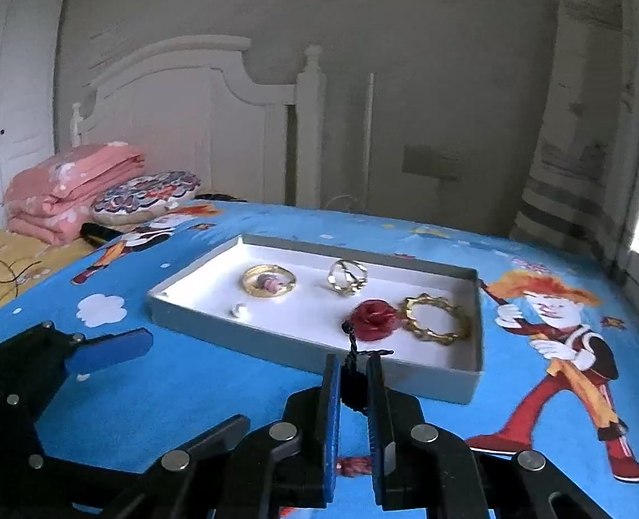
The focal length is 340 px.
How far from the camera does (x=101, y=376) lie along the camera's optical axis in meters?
0.236

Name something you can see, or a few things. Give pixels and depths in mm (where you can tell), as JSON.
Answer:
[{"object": "white headboard", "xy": [194, 98], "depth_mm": 1169}, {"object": "gold chain bracelet", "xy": [436, 326]}, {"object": "grey tray", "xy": [294, 341], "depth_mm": 244}, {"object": "black cable", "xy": [13, 274]}, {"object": "small pearl", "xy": [239, 310], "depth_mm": 313}, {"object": "patterned pillow", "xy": [146, 196], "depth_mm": 893}]

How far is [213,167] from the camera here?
4.095ft

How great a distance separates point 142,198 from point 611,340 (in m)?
1.070

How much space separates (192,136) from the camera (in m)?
1.233

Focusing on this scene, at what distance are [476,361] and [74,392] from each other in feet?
1.066

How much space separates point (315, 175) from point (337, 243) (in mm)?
648

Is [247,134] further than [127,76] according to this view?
No

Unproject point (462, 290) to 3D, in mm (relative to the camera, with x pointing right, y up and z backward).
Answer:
(155, -33, -349)

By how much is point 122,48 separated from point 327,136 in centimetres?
122.6

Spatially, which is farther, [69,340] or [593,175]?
[593,175]

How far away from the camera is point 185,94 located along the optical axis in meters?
1.176

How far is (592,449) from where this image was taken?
15.6 cm

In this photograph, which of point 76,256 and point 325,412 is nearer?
point 325,412

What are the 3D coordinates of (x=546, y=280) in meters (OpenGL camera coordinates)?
(0.308, -0.025, -0.394)

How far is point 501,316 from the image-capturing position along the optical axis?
1.049ft

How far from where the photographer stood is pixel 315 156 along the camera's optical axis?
1.071m

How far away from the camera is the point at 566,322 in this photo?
30.4 cm
